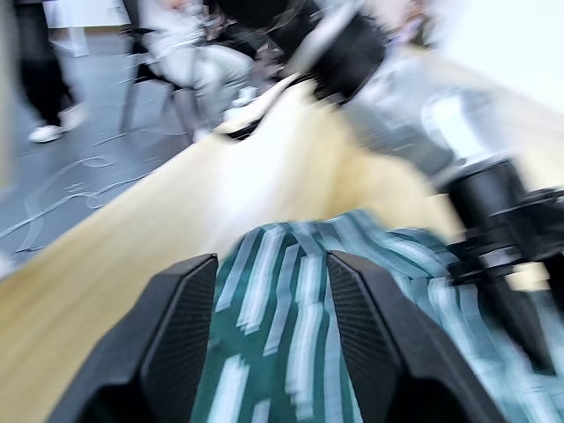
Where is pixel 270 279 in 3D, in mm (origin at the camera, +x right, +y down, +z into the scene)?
(-9, 40, 198)

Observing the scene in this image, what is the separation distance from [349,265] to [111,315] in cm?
15.9

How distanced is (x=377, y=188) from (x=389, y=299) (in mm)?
290

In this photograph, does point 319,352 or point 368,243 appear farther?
point 368,243

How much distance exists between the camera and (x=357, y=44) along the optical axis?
7.38 inches

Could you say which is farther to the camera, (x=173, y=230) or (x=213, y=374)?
(x=173, y=230)

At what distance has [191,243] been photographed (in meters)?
0.22

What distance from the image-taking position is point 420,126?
0.20m

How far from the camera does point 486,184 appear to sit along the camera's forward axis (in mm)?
195

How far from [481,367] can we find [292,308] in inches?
5.04

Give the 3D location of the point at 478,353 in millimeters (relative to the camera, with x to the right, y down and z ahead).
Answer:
(132, 86, 179)

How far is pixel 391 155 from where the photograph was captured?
8.60 inches

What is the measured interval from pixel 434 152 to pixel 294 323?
0.16 meters

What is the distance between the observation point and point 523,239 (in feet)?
0.61

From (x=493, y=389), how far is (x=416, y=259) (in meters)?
0.10

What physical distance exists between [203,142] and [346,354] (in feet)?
1.05

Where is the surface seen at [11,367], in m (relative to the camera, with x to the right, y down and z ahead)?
(-0.141, 0.074, 0.136)

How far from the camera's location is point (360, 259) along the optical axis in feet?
0.27

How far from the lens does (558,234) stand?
7.01 inches

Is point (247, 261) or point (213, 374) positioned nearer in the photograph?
point (213, 374)

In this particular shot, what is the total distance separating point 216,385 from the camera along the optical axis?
14.7 cm
